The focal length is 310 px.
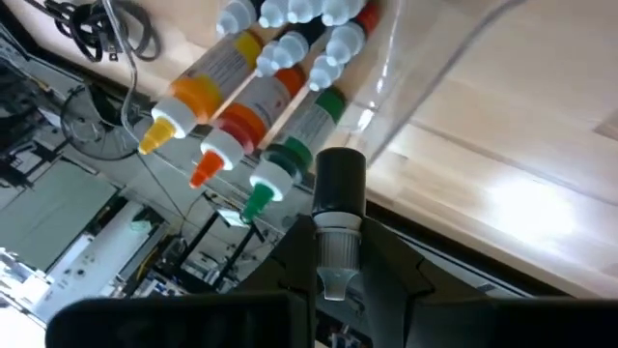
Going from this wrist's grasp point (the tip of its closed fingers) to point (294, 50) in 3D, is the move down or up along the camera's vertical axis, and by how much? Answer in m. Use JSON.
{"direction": "up", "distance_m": 0.095}

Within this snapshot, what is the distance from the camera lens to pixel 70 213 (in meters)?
4.142

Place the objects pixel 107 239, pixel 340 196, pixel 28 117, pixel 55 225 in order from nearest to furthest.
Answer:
pixel 340 196 → pixel 28 117 → pixel 55 225 → pixel 107 239

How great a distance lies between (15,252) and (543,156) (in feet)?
17.357

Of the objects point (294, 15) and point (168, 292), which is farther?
point (168, 292)

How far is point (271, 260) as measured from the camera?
72mm

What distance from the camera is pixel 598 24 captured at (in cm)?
14.2

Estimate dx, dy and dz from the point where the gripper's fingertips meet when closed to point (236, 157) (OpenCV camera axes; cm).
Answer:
(-6.0, -3.2, 9.9)

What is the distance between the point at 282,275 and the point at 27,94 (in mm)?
4343

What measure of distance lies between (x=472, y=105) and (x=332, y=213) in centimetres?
15.8

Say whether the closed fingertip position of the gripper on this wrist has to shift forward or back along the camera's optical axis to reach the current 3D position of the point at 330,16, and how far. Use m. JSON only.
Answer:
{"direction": "forward", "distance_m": 0.048}

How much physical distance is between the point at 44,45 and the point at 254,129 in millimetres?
455

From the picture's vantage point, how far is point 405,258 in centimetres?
7.6

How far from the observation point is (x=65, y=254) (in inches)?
160.24

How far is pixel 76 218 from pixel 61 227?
192 mm

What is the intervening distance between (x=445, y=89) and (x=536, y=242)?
0.580 feet

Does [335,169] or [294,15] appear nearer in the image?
[335,169]

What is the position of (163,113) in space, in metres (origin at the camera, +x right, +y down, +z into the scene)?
(-0.092, -0.040, 0.194)

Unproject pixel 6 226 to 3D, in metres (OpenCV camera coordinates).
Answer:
(-3.710, 0.603, 3.764)

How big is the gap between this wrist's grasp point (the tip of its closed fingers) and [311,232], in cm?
2.1

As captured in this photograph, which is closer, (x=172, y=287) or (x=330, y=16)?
(x=330, y=16)

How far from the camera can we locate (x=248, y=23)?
0.192 metres

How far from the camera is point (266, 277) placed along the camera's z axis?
0.212 feet

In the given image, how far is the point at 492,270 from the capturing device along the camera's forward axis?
0.325m

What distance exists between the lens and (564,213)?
0.236m

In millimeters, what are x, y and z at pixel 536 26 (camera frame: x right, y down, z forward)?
(112, -75, 154)

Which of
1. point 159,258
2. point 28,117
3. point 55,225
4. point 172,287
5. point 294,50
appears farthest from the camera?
point 55,225
